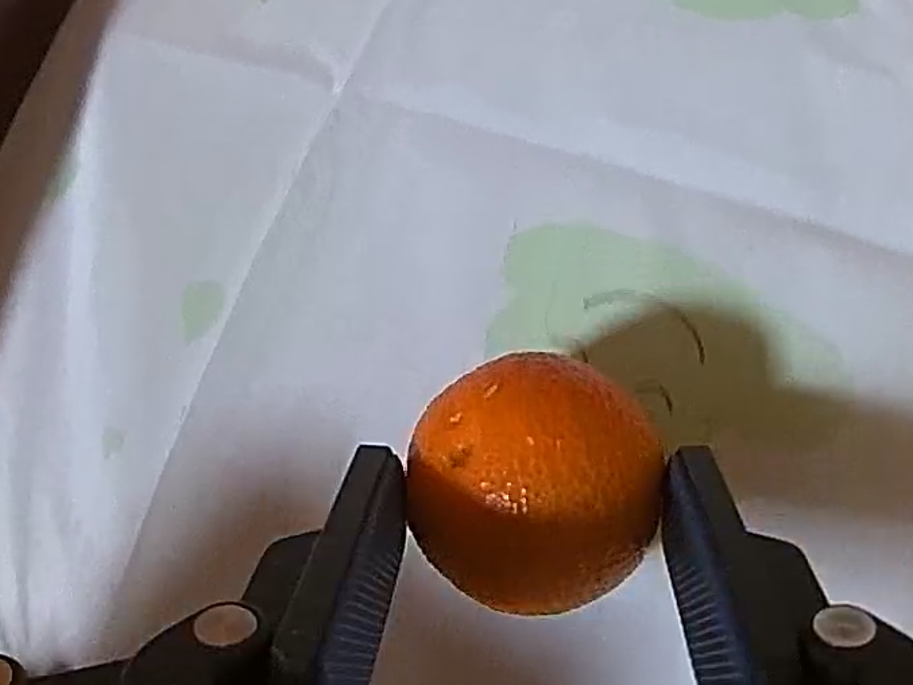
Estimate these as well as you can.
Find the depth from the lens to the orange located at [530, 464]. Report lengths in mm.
Around 106 mm.
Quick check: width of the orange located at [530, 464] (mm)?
That'd be about 35 mm.
